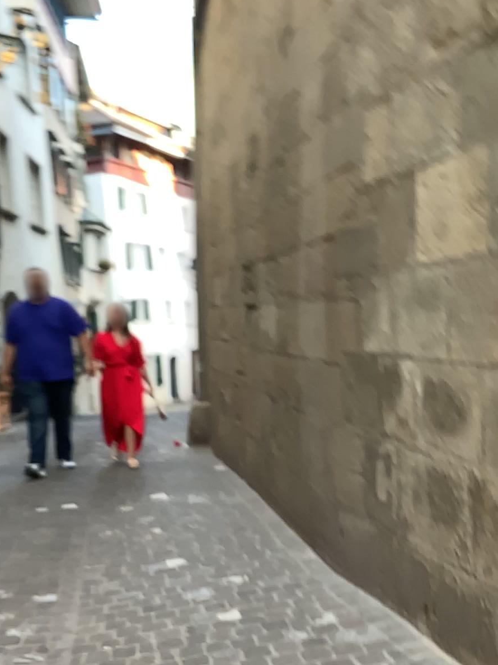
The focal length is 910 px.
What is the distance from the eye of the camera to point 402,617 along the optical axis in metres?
3.55

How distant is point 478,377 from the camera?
2973 millimetres

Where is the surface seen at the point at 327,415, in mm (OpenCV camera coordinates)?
(376, 402, 4370)

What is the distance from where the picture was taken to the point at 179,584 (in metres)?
4.25

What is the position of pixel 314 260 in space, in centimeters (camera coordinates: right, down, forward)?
(32, -36, 448)

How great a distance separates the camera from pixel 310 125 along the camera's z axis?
4.52 metres

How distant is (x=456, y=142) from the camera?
3144mm

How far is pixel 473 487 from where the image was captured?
9.90 feet

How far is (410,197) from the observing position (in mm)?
3468

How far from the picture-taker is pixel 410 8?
11.4ft

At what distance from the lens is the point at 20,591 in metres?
4.20

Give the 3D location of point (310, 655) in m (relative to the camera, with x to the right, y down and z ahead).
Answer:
(0.22, 1.16, 3.23)
